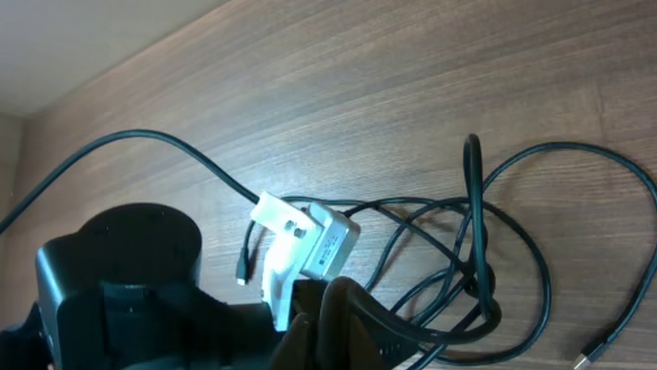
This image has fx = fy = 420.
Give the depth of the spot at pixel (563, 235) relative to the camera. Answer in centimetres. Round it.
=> 34
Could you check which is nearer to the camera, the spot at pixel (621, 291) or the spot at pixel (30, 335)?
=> spot at pixel (30, 335)
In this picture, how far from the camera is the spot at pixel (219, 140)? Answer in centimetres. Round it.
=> 59
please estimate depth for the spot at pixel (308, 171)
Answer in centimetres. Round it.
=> 50
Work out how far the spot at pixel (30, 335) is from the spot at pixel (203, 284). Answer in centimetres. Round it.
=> 33
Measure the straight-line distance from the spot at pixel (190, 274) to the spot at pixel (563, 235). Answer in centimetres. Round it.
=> 29
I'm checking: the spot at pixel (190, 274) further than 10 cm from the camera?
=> Yes
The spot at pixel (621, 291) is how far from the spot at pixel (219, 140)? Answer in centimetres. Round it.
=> 49
